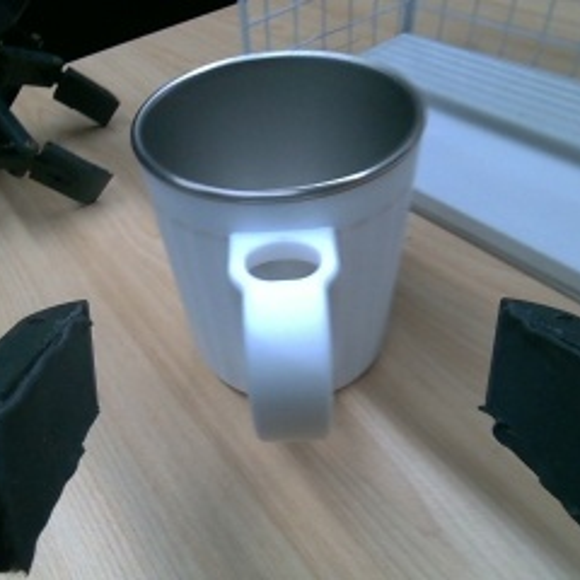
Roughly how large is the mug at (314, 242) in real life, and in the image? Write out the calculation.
Real size ≈ 12.0 cm
Endpoints: (256, 55), (356, 376)
Apparent size = sqrt((356 - 256)^2 + (376 - 55)^2) = 336 px
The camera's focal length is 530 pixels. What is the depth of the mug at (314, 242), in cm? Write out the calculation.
Distance from the camera = focal length * real size / apparent size = 530 * 12.0 / 336 = 18.9 cm
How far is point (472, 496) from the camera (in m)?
0.171
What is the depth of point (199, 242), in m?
0.146
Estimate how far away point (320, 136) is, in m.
0.191
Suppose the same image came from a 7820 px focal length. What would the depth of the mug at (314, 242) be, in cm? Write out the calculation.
Distance from the camera = focal length * real size / apparent size = 7820 * 12.0 / 336 = 279.3 cm
